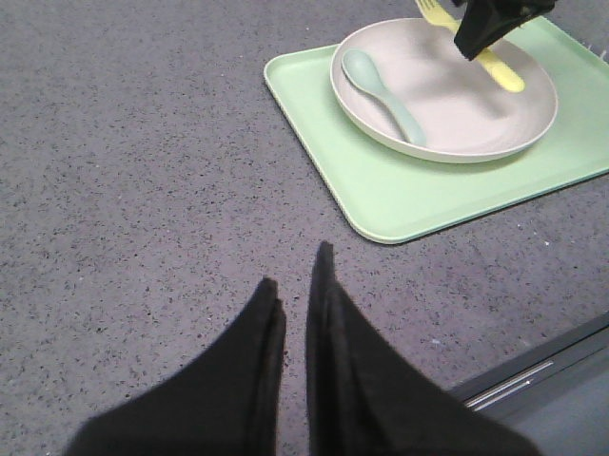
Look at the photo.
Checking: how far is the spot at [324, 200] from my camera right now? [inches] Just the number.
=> 15.8
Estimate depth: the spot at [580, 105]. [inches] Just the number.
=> 19.6
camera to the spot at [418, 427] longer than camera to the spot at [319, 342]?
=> nope
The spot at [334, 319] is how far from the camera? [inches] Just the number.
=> 3.9
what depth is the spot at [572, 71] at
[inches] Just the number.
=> 21.2
